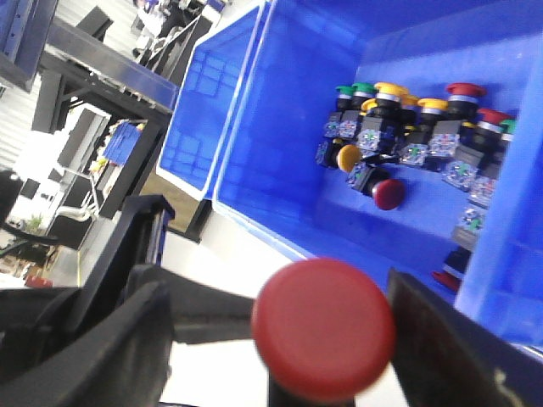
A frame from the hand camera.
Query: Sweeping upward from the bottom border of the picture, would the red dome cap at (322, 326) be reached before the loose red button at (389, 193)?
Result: yes
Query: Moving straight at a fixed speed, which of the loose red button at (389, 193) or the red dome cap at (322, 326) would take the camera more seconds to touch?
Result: the loose red button
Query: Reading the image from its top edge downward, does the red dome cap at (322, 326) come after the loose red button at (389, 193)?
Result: yes
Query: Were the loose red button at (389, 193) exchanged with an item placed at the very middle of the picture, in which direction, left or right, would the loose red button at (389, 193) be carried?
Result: left
